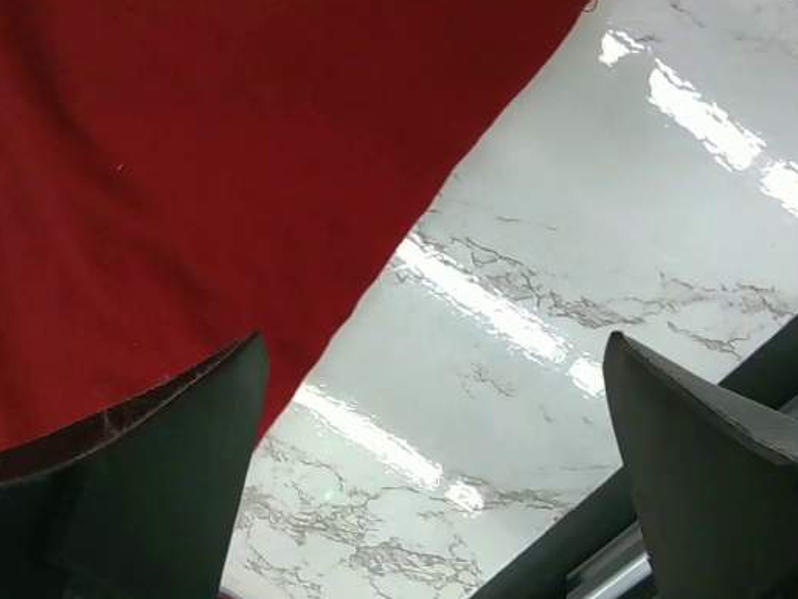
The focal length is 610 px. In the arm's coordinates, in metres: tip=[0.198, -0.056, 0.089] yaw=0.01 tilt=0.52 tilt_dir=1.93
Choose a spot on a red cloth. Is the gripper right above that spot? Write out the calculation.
Red cloth: pixel (218, 92)
Where the gripper would land: (477, 240)
Offset right in the image ≈ -0.093 m
Offset up in the image ≈ 0.052 m
Image right, in the arm's axes = (cos(yaw), sin(yaw)) = (cos(0.01), sin(0.01)) = (1.000, 0.010)
Image up, in the arm's axes = (-sin(yaw), cos(yaw)) = (-0.010, 1.000)
Move = offset right × image right + offset up × image up = -0.093 × (1.000, 0.010) + 0.052 × (-0.010, 1.000) = (-0.094, 0.051) m
New position = tip + move = (0.198, -0.056) + (-0.094, 0.051) = (0.104, -0.005) m
Distance to move = √((-0.094)² + 0.051²) = 0.107 m
Lined up (within 0.02 m)? 0.107 ≥ 0.02, so no
